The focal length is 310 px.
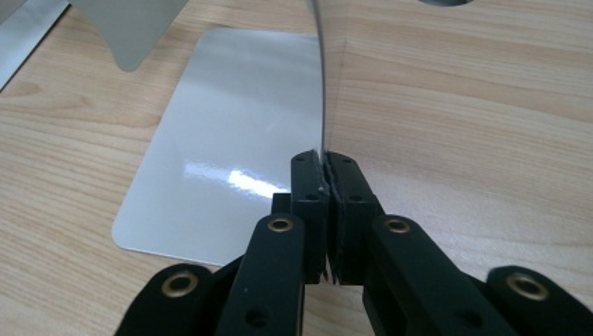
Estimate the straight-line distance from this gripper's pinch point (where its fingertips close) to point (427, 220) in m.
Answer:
0.047

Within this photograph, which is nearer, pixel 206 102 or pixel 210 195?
pixel 210 195

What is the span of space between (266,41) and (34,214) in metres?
0.145

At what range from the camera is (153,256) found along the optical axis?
4.82 inches

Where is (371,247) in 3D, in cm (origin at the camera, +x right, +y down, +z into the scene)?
(1.8, 1.8, 7.1)

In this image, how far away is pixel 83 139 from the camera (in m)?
0.154

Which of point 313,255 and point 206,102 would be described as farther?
point 206,102

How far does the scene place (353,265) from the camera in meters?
0.077

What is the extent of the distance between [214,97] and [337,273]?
11.7 centimetres

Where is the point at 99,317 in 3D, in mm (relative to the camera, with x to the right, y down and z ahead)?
(-73, 56, 113)

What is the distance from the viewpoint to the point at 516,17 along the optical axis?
17.4cm

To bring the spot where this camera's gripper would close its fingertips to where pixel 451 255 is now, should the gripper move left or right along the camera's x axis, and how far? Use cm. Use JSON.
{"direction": "right", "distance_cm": 5.0}

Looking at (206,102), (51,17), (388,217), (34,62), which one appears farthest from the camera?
(51,17)

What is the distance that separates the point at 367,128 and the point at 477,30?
95 mm

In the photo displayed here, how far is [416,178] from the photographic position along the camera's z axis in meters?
0.131

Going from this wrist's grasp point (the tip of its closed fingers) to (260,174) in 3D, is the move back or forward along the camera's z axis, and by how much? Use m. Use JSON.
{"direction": "forward", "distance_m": 0.024}

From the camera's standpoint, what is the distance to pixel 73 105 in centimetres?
16.5

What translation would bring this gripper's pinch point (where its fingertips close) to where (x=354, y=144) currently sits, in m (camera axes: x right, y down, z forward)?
(0.018, -0.017, 0.029)

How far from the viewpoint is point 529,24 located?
0.171 m

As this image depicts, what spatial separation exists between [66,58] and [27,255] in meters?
0.122

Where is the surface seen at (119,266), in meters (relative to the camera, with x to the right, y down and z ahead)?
(-0.071, 0.040, 0.121)

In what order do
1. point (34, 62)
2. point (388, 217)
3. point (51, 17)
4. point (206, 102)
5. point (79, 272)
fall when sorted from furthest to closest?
1. point (51, 17)
2. point (34, 62)
3. point (206, 102)
4. point (79, 272)
5. point (388, 217)

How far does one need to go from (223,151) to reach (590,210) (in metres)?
0.155

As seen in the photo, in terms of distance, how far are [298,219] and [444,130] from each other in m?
0.102

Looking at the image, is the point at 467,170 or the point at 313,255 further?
the point at 467,170

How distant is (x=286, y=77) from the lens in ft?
0.538

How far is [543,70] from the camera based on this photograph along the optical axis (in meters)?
0.154
